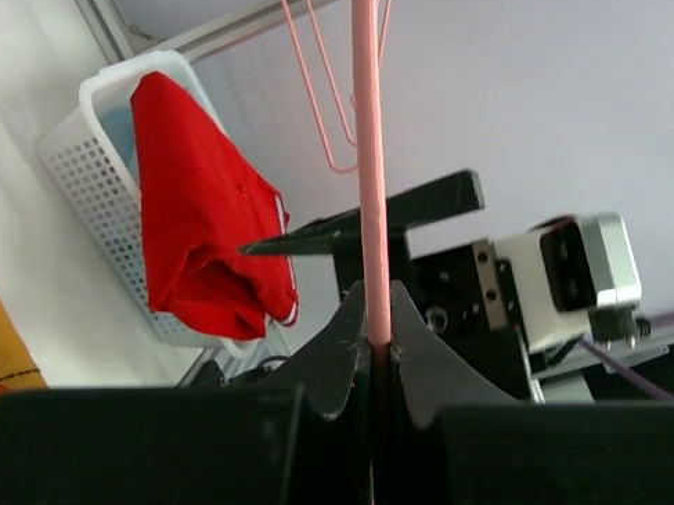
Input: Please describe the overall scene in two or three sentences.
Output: A dark gripper in the foreground holds a thin pink rod, and a second robotic gripper with black jaws is visible to the right. On the left, a white perforated basket holds a red cloth item. The background consists of pale surfaces, with a yellow-orange item at the left edge.
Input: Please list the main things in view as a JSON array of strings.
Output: ["white basket", "red cloth item", "pink rod", "pink wire loops", "black gripper jaws", "second robotic gripper", "yellow-orange item"]
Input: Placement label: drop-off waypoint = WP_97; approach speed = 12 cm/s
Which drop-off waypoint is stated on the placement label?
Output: WP_97
Input: I want to know how far the white basket at (79, 145) is from the camera. Roughly is fine. Tell me briefly.
Output: Around 0.54 m.
Input: Judging from the image, how far is the spot at pixel (87, 317) from the white basket at (79, 145)? Roughly is fine. Tell me briefly.
Output: Roughly 0.18 m in a straight line.
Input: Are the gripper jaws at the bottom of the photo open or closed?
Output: Closed on a pink rod
